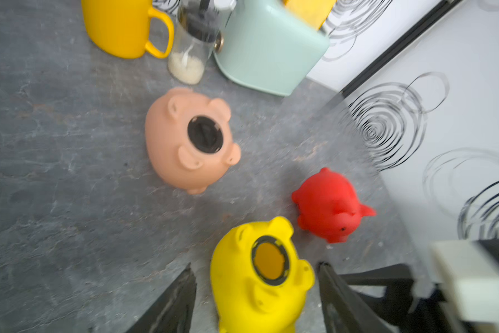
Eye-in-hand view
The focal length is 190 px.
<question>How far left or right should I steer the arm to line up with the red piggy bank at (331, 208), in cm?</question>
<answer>12.0 right</answer>
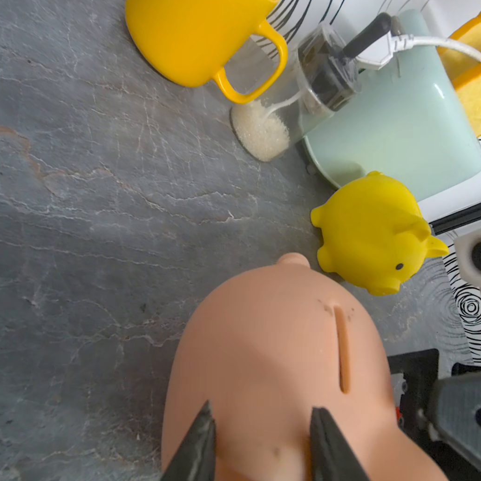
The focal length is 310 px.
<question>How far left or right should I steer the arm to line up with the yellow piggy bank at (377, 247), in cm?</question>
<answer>10.9 right</answer>
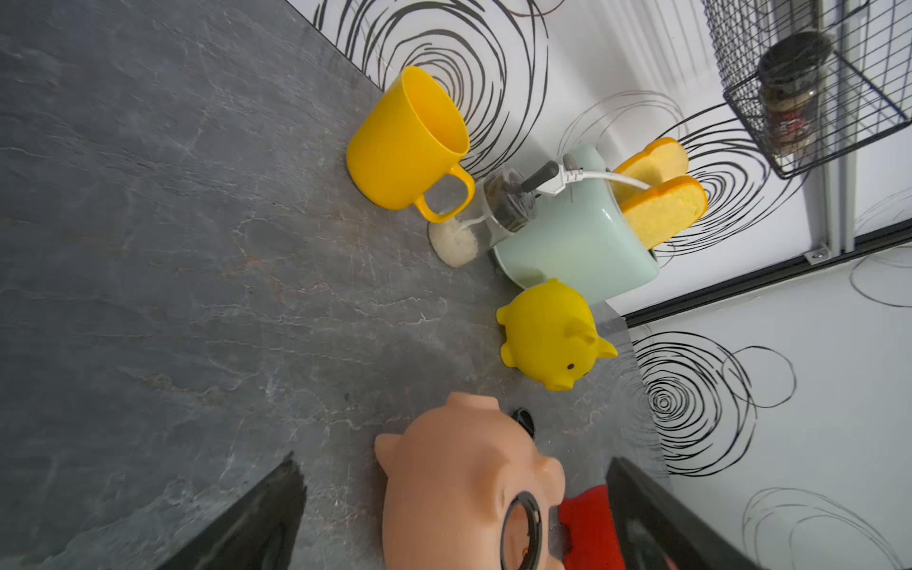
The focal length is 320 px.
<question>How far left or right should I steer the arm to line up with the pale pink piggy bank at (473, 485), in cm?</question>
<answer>1.0 right</answer>
